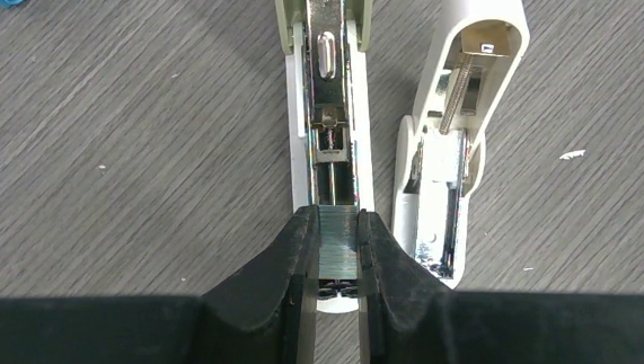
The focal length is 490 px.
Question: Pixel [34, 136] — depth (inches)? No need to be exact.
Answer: roughly 7 in

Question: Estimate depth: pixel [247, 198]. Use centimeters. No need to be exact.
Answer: roughly 19 cm

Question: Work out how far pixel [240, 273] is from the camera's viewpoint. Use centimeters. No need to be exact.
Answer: roughly 9 cm

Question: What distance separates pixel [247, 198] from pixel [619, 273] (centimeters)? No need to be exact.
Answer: roughly 15 cm

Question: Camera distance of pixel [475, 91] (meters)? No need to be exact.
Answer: roughly 0.15 m

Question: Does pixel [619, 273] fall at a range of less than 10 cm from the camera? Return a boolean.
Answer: false

